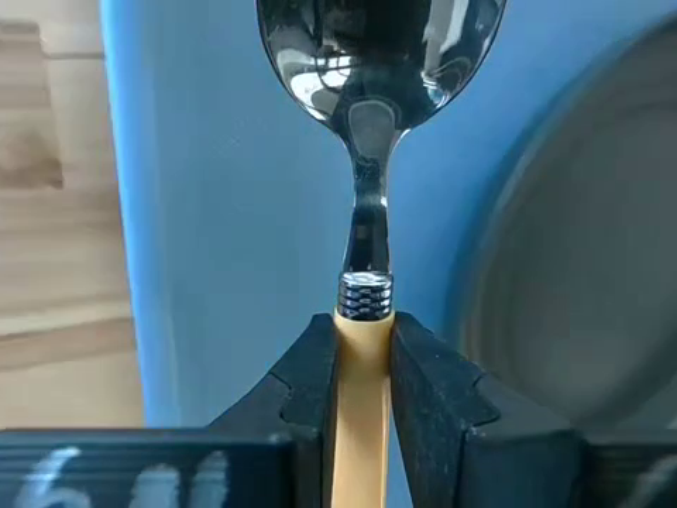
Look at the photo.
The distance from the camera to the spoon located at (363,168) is 9.1cm.
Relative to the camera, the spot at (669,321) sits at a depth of 28.3cm.
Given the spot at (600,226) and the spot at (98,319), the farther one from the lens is the spot at (600,226).
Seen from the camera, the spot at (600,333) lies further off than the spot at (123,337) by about 10.2cm.
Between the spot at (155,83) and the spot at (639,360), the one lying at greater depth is the spot at (639,360).
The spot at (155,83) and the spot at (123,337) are 8.4cm apart.
